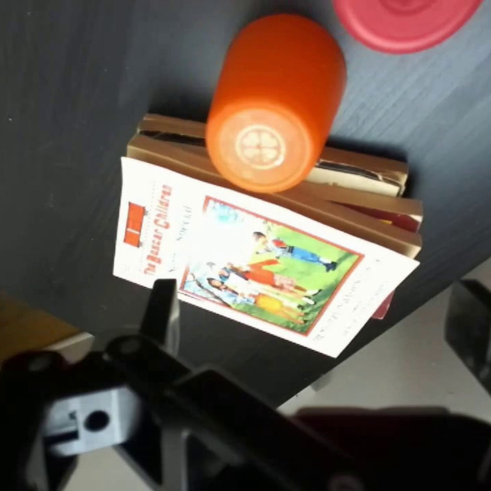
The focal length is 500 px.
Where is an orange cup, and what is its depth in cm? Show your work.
Location: (281, 84)
Endpoints: (217, 84), (332, 122)
Apparent size = √((332 − 217)² + (122 − 84)²) = 121 px
Real size ≈ 6.1 cm
Depth = focal length × real size / apparent size = 500 × 6.1 / 121 = 25.2 cm
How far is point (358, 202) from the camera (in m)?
0.32
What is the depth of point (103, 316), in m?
0.51
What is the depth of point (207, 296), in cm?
39.1
